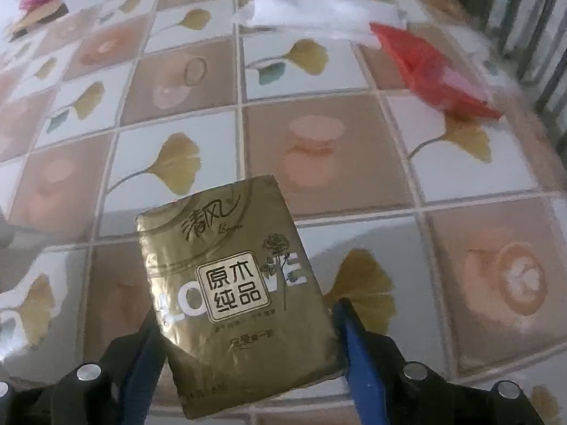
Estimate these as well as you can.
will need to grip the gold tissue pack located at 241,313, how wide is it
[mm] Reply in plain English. The real width of the gold tissue pack located at 241,313 is roughly 54mm.
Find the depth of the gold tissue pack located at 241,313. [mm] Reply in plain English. The gold tissue pack located at 241,313 sits 105mm from the camera.
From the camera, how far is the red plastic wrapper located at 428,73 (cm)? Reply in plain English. Along the camera's viewing axis, the red plastic wrapper located at 428,73 is 20.6cm out.
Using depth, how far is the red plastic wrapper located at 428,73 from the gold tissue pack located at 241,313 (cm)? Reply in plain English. Taking depth into account, the red plastic wrapper located at 428,73 and the gold tissue pack located at 241,313 are 22.0cm apart.
